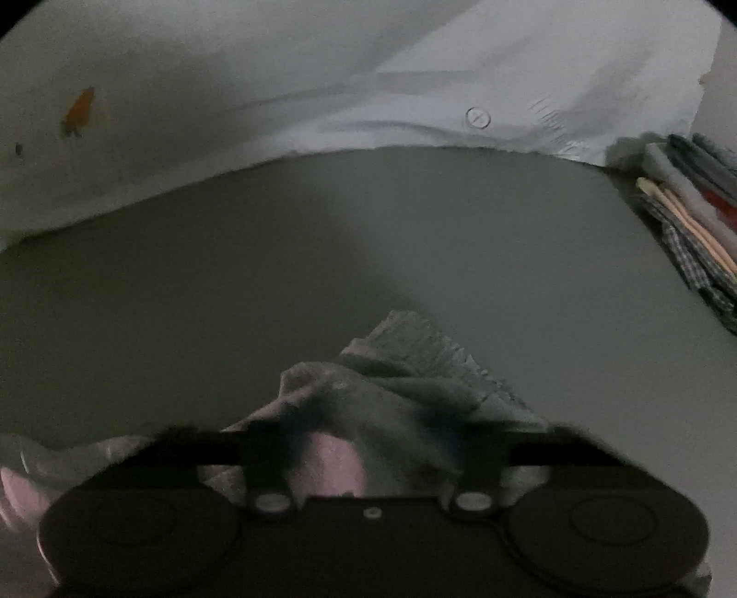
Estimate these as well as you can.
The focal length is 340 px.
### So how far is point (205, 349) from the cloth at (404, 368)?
0.128 metres

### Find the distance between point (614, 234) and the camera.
0.284 metres

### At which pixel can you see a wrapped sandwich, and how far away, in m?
I can't tell, because I don't see any wrapped sandwich.

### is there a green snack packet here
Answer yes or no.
No

